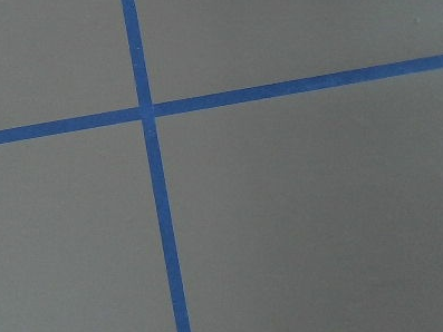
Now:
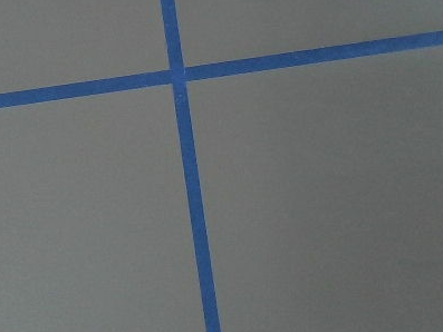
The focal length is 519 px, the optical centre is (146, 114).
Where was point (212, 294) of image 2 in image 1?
[185, 318]
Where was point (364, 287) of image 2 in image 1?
[328, 307]
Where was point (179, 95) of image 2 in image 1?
[148, 130]
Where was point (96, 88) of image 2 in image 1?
[70, 126]
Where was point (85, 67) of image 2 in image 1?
[59, 106]
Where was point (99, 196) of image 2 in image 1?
[76, 228]
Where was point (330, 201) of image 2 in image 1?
[294, 226]
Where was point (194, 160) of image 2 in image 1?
[165, 192]
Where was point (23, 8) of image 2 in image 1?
[0, 52]
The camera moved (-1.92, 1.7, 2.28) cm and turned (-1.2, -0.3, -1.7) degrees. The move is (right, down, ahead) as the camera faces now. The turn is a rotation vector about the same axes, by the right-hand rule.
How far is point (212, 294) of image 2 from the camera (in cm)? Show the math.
Match in image 1: (185, 318)
Lens distortion: small
Corrected for the turn = (185, 318) rotated by (1.2, 0.3, 1.7) degrees = (182, 307)
Parallax in x = 182 - 212 = -30 px
Pixels from centre = 182 - 146 = 36 px
Depth = (focal length * move right - pixels from centre * move ahead) / parallax = (519 * (-1.92) - 36 * 2.28) / (-30) = (-996.48 - 82.08) / (-30) = -1078.56 / (-30) = 36.0 cm
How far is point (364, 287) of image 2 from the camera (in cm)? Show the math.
Match in image 1: (328, 307)
Lens distortion: small
Corrected for the turn = (328, 307) rotated by (1.2, 0.3, 1.7) degrees = (324, 300)
Parallax in x = 324 - 364 = -40 px
Pixels from centre = 324 - 146 = 178 px
Depth = (focal length * move right - pixels from centre * move ahead) / parallax = (519 * (-1.92) - 178 * 2.28) / (-40) = (-996.48 - 405.84) / (-40) = -1402.32 / (-40) = 35.1 cm
